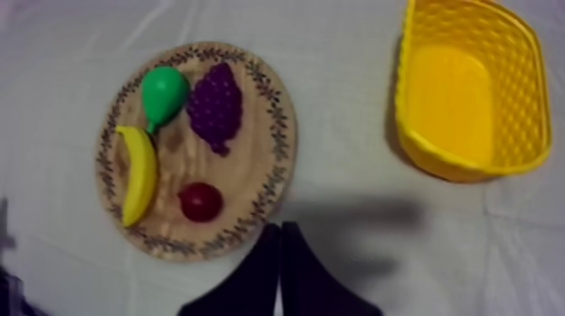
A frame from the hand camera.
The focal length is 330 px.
the empty yellow basket observed depth - 34.0 cm
pear (x, y) - x=163, y=91
depth to the cloth near x=336, y=51 - 43.5 cm
depth to the spot at x=38, y=110 - 49.0 cm
range to the spot at x=285, y=86 - 43.1 cm
depth of the wooden board near x=251, y=172 - 39.7 cm
